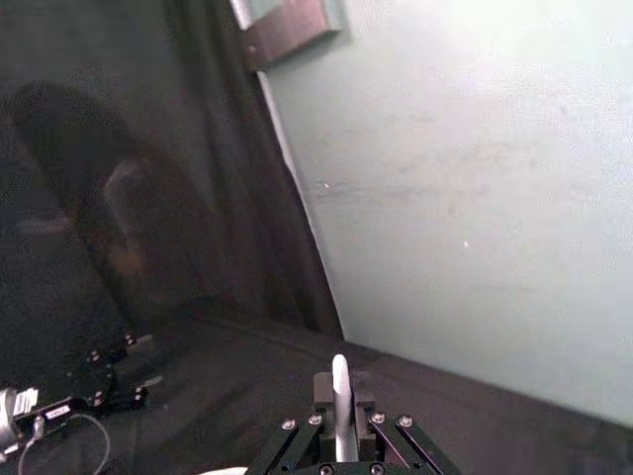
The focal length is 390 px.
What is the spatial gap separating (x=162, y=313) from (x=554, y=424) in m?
0.817

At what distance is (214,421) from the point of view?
1.668 feet

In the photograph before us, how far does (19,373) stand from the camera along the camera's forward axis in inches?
30.74

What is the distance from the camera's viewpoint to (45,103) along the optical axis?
0.735 m

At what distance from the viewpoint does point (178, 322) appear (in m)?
0.855

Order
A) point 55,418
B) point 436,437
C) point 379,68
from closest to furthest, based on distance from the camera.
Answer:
point 436,437, point 55,418, point 379,68

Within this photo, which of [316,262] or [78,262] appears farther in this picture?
[316,262]

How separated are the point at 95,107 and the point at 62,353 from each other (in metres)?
0.521

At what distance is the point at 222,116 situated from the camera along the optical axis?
2.944 feet

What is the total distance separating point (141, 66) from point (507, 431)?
2.931ft

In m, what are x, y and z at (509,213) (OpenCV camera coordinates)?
(0.323, -0.042, 0.646)

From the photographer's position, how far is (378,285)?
3.046 ft

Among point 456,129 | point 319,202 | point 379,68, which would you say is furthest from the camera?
point 319,202

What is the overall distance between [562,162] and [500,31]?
0.684 feet

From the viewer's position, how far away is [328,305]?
1.035 meters

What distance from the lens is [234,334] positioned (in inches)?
28.27

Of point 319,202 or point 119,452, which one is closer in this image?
point 119,452

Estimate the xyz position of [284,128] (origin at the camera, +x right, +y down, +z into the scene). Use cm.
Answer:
(-7.6, -26.5, 93.8)

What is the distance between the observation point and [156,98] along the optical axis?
32.98 inches

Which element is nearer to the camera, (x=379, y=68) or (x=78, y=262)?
(x=379, y=68)

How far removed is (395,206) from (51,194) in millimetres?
687

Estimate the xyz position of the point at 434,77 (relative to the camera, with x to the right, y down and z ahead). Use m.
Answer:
(0.196, -0.266, 0.641)

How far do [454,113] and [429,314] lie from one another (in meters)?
0.429
